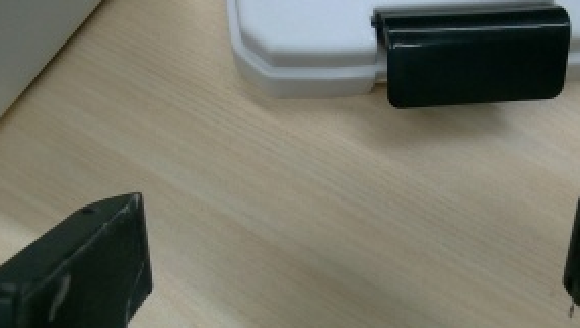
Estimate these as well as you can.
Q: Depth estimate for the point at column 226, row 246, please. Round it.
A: about 0.17 m
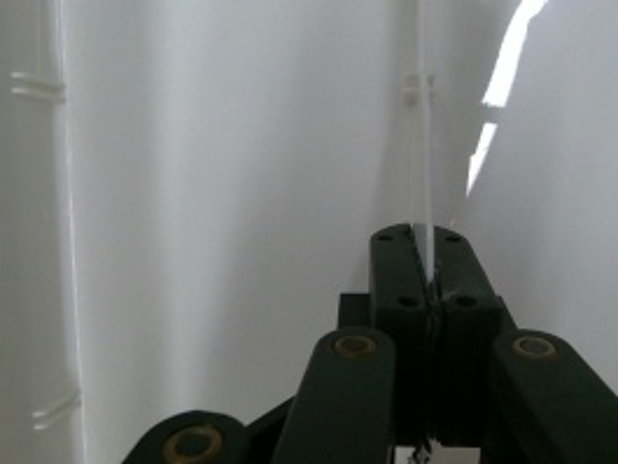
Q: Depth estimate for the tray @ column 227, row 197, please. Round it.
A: about 0.17 m
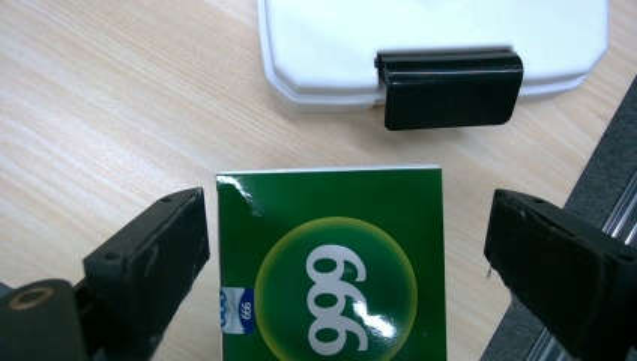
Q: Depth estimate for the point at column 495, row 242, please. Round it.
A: about 0.09 m
